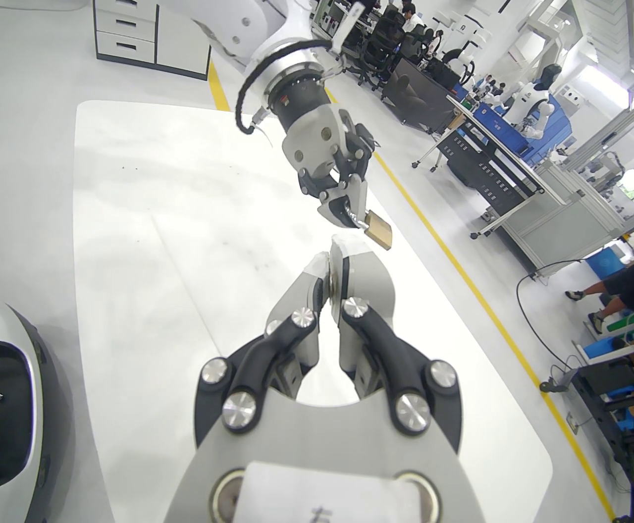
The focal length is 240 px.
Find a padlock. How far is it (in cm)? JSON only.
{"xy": [380, 231], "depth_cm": 25.5}
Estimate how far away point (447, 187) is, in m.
3.030
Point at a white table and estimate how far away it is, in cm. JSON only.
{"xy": [148, 197], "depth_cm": 36.2}
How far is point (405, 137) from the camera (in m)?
3.615
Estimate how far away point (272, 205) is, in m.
0.460
